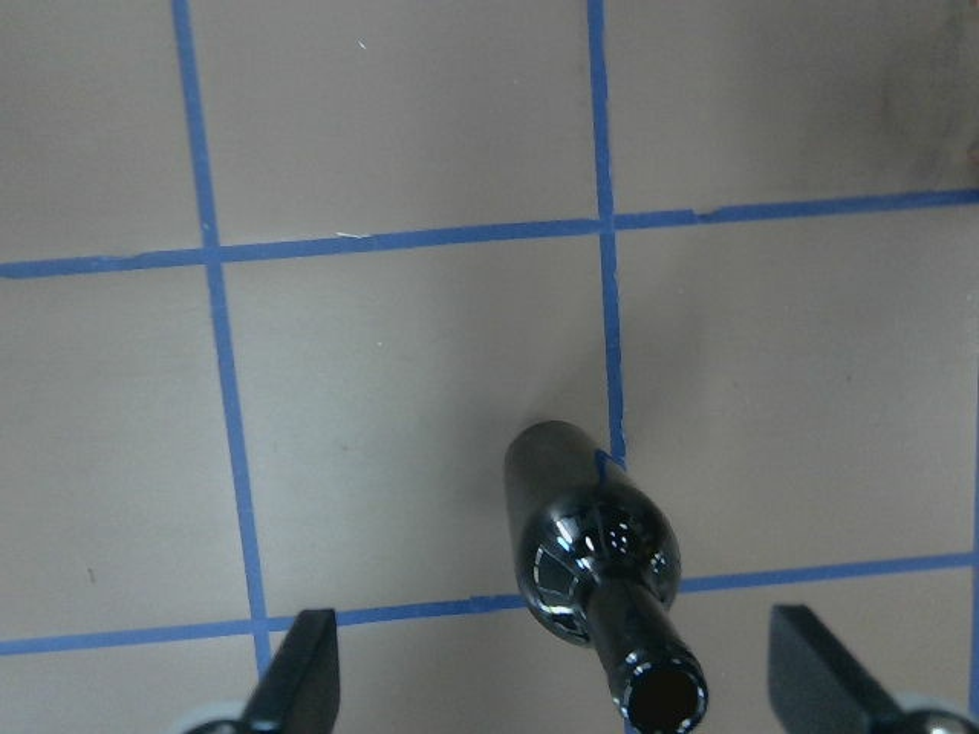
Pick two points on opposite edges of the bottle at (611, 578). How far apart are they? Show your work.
True span ≈ 6.7 cm
Edge pixels: (523, 596), (678, 565)
Apparent span = sqrt((678 - 523)^2 + (596 - 565)^2) = 158 px
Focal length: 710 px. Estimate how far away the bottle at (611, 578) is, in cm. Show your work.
Depth = focal length * true span / apparent span = 710 * 6.7 / 158 = 30.1 cm
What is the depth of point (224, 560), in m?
0.45
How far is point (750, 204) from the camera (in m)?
0.44
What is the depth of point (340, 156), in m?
0.42
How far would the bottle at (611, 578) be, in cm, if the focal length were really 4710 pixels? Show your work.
Depth = focal length * true span / apparent span = 4710 * 6.7 / 158 = 199.7 cm
